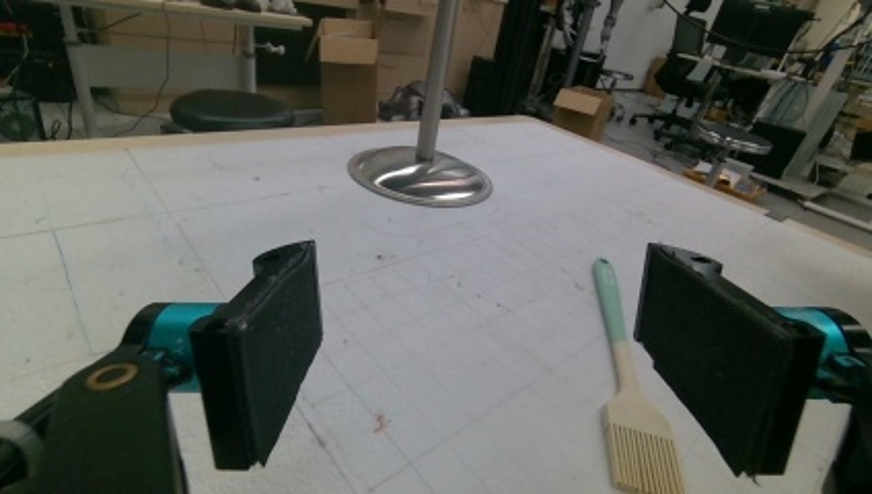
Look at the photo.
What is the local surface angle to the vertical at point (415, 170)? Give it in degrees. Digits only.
78
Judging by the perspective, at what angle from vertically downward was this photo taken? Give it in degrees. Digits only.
60
